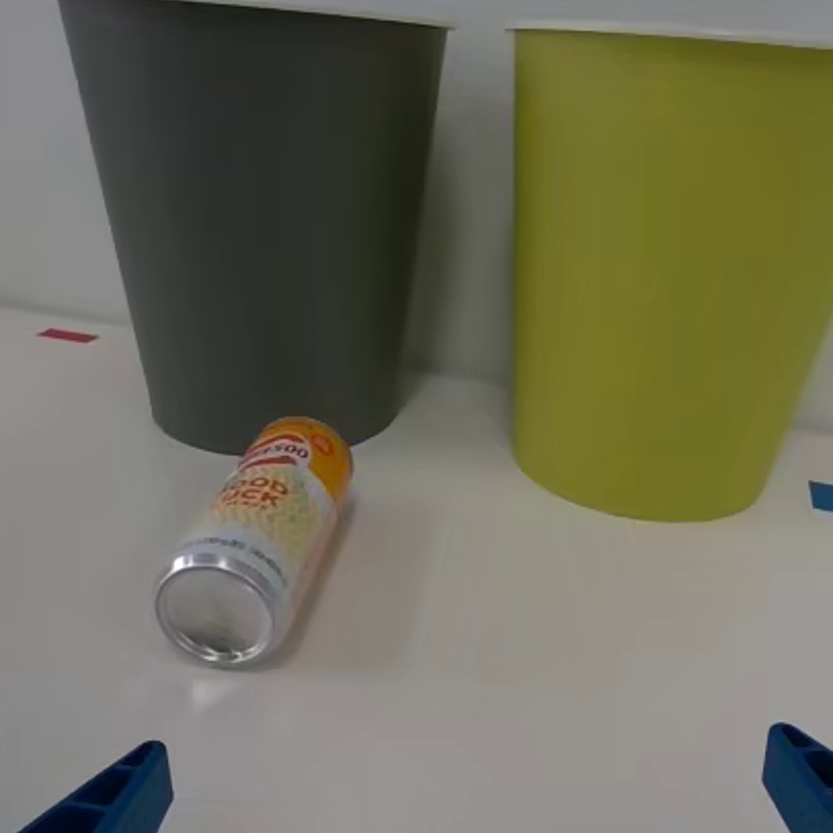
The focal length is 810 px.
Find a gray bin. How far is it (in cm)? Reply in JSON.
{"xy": [265, 214], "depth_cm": 39.3}
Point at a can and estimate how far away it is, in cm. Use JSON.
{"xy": [251, 565], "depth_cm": 29.6}
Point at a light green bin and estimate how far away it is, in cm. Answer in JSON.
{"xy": [678, 255], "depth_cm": 36.0}
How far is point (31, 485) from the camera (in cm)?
42.6
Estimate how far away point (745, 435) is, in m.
0.42
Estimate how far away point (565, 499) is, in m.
0.46
